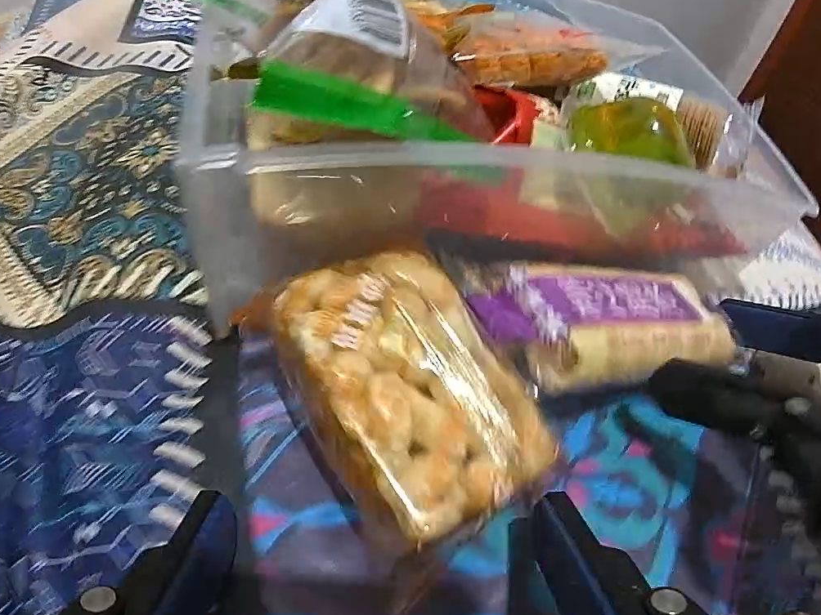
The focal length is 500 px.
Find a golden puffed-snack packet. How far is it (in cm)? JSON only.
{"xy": [409, 395], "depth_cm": 11.1}
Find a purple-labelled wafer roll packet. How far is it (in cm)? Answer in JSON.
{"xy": [611, 313], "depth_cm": 14.2}
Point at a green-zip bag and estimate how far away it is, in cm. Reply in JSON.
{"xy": [350, 104], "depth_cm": 10.3}
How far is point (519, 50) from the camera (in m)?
0.163
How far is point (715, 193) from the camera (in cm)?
14.0
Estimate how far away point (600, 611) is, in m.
0.073
